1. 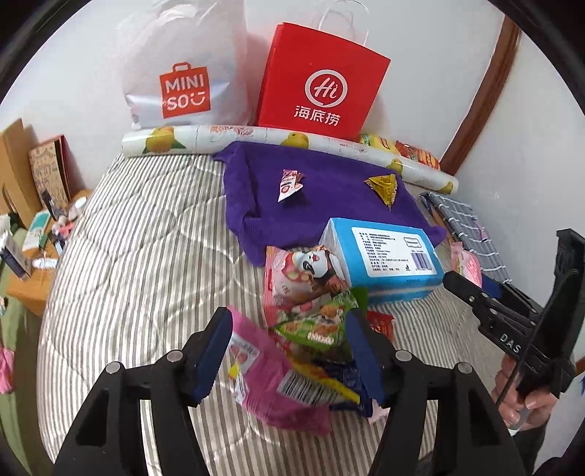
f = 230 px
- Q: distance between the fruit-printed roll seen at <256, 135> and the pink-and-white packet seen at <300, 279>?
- 11.0 inches
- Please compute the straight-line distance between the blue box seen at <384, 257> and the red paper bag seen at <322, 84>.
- 13.6 inches
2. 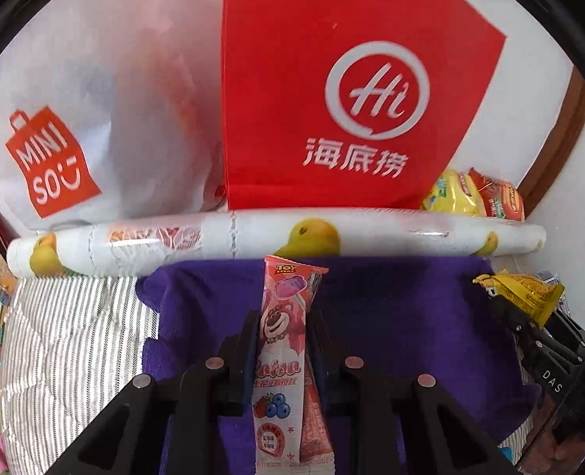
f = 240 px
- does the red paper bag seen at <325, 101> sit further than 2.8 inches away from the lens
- yes
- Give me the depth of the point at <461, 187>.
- 11.6 inches
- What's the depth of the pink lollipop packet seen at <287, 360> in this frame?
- 3.6 inches
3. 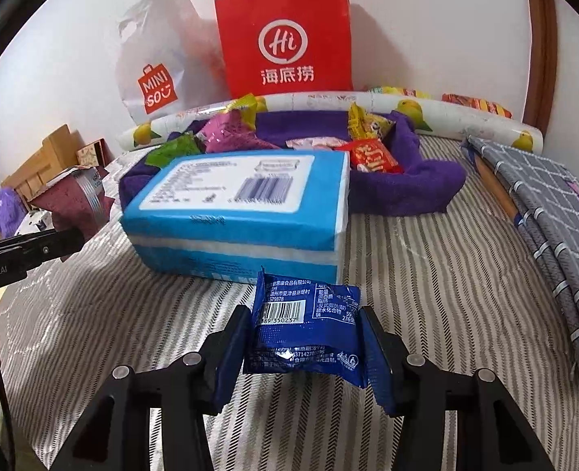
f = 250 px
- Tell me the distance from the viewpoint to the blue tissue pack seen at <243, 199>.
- 5.4 inches
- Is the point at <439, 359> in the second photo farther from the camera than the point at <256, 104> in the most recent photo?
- no
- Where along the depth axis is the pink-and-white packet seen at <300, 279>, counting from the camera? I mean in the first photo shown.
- 8.3 inches
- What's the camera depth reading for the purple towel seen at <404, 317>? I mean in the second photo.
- 7.9 inches
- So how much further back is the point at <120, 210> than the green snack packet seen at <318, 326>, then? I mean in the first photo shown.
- 3.8 inches
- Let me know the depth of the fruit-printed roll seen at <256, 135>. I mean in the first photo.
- 14.0 inches
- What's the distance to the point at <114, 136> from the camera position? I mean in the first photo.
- 15.5 inches
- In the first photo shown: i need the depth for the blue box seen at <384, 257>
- 9.0 inches
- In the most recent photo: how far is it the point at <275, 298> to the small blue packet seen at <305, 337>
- 1.0 inches
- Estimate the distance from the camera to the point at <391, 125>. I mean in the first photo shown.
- 21.2 inches
